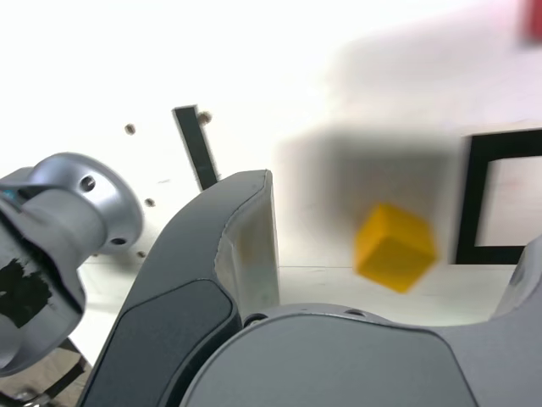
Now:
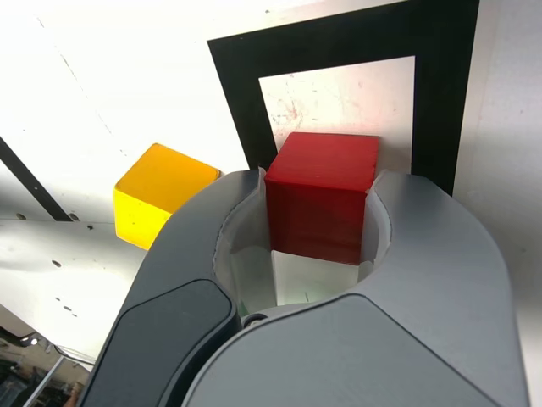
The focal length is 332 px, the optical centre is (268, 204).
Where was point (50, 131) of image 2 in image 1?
[281, 190]
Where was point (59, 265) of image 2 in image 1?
hidden
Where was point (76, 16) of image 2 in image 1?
[367, 114]
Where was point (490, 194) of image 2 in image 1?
out of view
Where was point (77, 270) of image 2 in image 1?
hidden
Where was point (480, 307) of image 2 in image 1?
out of view
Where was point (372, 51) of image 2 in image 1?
out of view
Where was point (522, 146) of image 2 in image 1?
out of view
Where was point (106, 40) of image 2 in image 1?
[382, 130]
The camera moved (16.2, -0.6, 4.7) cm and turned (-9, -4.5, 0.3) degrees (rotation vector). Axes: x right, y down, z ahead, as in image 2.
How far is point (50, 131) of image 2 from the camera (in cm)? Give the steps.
In image 1: (281, 190)
Lens distortion: small
Corrected for the turn = (281, 190) rotated by (9, 4.5, -0.3) degrees = (308, 137)
Disparity in x = 308 − 50 = 258 px
Pixels from centre = 308 − 268 = 40 px
Depth = (focal length × move right − pixels from centre × move ahead) / disparity = (332 × 16.2 − 40 × 4.7) / 258 = (5378.4 − 188) / 258 = 5190.4 / 258 = 20.1 cm
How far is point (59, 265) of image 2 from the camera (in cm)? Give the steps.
In image 1: hidden, so can't triangulate
Estimated depth ≈ 33.2 cm
